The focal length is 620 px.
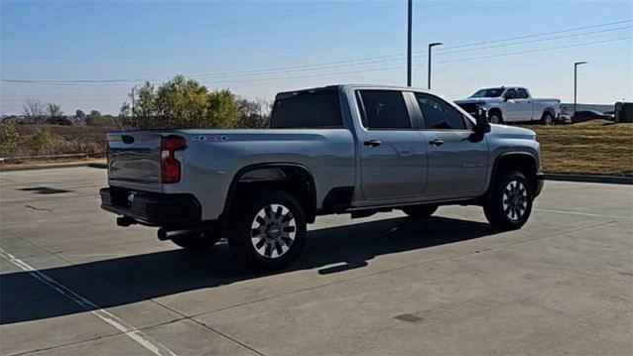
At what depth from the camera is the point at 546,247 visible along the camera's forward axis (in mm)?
7652

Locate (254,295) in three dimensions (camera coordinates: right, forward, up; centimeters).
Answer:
(-57, 570, -107)

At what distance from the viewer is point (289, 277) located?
6.36 metres

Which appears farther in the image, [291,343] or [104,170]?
[104,170]

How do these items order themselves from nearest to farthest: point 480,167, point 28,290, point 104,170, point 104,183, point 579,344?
point 579,344 < point 28,290 < point 480,167 < point 104,183 < point 104,170

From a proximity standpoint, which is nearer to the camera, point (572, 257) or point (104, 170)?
point (572, 257)

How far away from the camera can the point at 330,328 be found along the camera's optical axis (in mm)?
4698

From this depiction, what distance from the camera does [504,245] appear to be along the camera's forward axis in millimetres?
7820

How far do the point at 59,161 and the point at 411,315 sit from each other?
27.3 meters

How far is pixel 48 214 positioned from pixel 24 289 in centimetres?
610

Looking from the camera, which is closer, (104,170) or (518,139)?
(518,139)

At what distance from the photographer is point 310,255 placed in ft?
24.5

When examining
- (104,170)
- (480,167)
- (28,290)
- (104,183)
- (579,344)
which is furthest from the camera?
(104,170)

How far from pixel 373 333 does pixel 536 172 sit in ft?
18.5

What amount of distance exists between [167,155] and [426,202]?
3582 millimetres

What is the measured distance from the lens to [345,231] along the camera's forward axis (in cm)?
918

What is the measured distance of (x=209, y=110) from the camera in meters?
36.9

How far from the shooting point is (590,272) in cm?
637

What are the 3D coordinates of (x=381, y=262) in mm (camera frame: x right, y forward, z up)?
(722, 6945, -937)

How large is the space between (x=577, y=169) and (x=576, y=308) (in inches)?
570

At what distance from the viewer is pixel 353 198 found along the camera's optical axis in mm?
7242

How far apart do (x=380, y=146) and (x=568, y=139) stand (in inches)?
737

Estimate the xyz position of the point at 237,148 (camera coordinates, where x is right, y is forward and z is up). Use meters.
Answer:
(-0.78, 6.18, 0.29)
